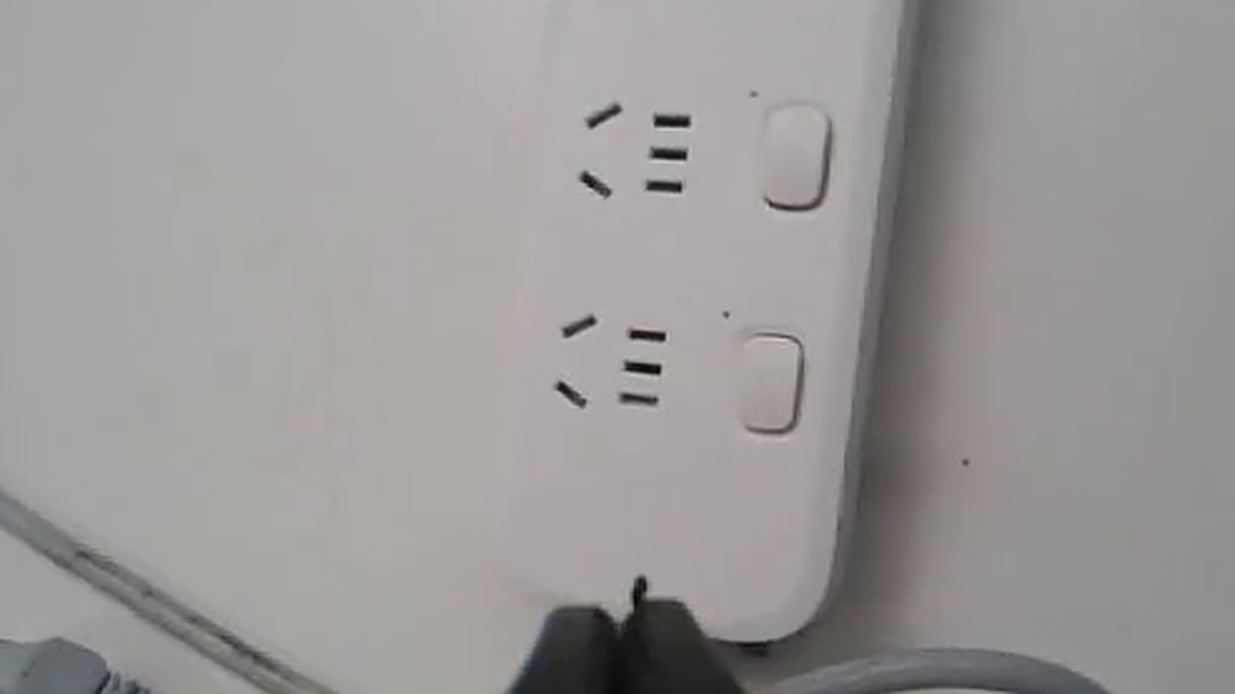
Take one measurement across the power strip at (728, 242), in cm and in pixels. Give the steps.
Physical size ~ 6.9 cm
Opposite edges: (530, 219), (886, 262)
Apparent size = sqrt((886 - 530)**2 + (262 - 219)**2) = 359 px
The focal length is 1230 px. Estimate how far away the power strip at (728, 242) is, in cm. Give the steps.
Distance = focal length * physical size / apparent size = 1230 * 6.9 / 359 = 23.6 cm
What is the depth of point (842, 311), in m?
0.223
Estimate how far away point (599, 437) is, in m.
0.237
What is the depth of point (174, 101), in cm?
31.0
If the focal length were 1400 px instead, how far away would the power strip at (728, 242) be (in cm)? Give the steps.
Distance = focal length * physical size / apparent size = 1400 * 6.9 / 359 = 26.9 cm
